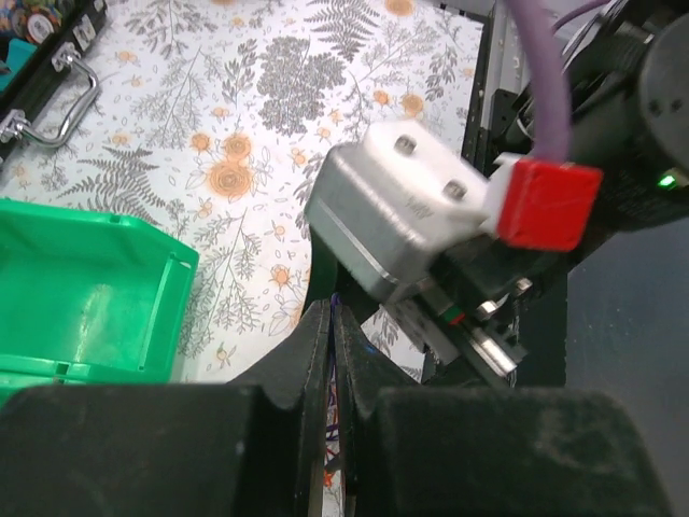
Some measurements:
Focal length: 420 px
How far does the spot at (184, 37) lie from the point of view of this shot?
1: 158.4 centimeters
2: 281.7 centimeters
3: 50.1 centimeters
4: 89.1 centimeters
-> 3
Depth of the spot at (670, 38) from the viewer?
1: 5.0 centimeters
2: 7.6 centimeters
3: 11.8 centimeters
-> 3
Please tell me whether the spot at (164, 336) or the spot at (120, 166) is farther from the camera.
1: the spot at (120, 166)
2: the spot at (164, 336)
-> 1
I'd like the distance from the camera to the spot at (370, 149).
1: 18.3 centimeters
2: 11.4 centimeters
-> 2
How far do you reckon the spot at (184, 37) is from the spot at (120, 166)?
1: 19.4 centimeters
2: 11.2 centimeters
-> 1
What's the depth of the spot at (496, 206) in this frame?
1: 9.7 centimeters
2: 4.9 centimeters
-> 1
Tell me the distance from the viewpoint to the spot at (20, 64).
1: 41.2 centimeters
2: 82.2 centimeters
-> 1
